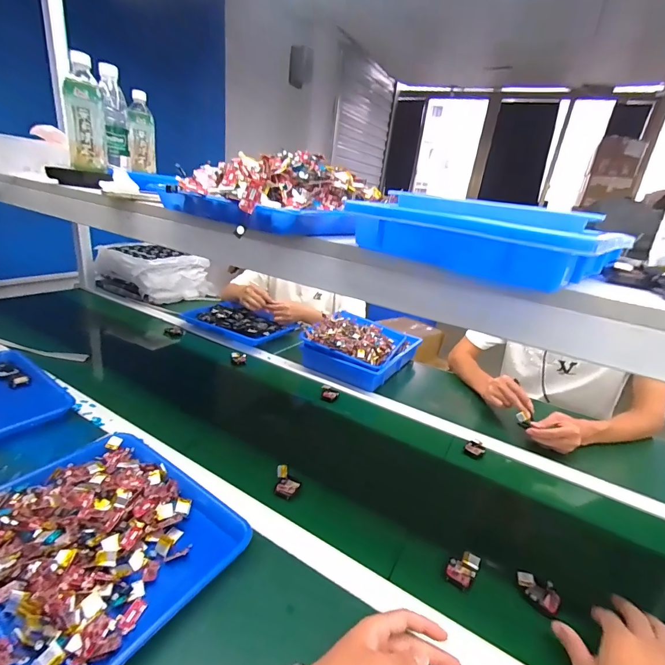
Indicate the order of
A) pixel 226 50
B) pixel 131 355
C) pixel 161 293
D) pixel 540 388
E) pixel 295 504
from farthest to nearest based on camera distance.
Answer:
pixel 226 50 → pixel 131 355 → pixel 161 293 → pixel 540 388 → pixel 295 504

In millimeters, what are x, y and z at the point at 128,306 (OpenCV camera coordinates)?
(-707, -88, 1283)

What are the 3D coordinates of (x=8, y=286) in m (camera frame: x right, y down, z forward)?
(-1.426, -0.201, 1.637)

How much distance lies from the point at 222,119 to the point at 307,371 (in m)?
1.790

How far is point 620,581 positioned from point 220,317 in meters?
1.313

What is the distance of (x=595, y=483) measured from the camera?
0.683m

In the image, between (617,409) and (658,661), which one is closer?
(658,661)

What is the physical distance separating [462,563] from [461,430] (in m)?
0.320

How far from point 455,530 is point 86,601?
1.021 m

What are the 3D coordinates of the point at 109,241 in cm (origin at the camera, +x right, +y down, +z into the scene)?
(-82.0, -33.5, 136.8)

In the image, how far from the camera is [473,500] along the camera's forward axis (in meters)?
1.131

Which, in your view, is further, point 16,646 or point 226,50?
point 226,50

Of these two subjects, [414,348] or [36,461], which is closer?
[36,461]

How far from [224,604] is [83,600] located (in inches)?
6.10

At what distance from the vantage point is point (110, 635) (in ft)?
1.251

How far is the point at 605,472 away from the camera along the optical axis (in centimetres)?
87.3

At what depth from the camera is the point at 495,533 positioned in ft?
3.605

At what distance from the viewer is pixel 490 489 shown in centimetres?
112.6

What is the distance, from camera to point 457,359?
3.466 feet

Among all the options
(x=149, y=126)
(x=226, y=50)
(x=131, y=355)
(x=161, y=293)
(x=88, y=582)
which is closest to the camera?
(x=88, y=582)

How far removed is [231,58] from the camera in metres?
2.080

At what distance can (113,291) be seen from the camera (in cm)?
135.6

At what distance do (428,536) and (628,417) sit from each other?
2.093 feet
